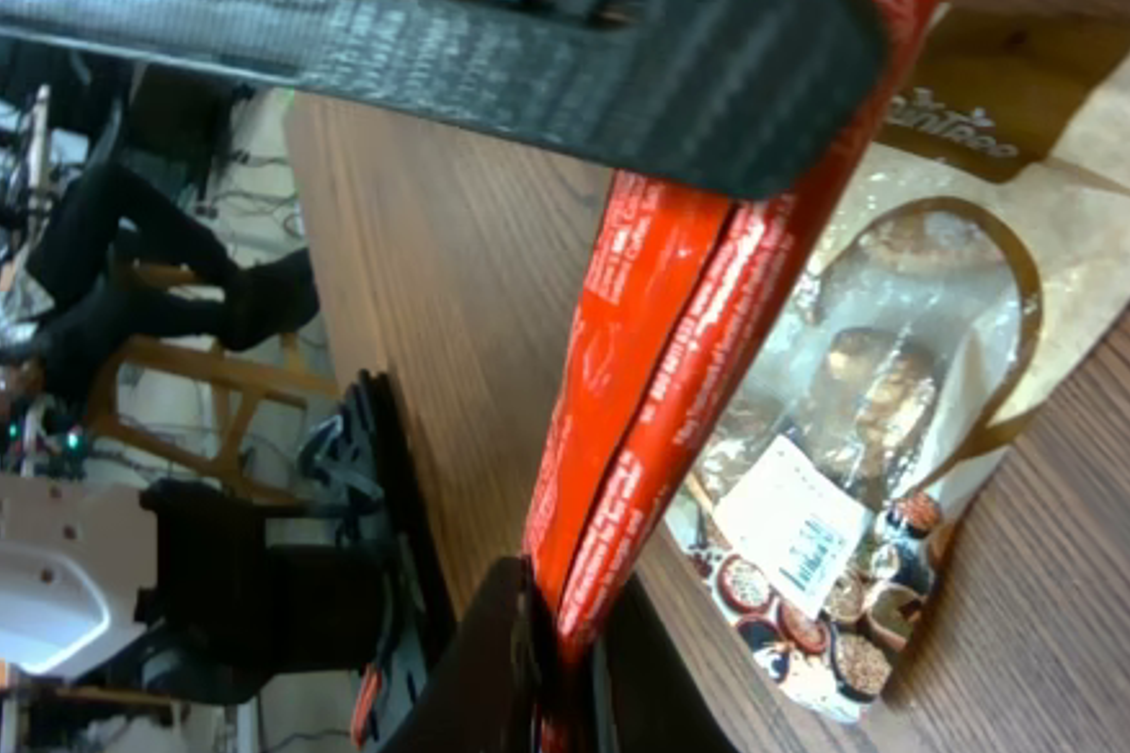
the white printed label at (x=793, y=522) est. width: 0.044 m.
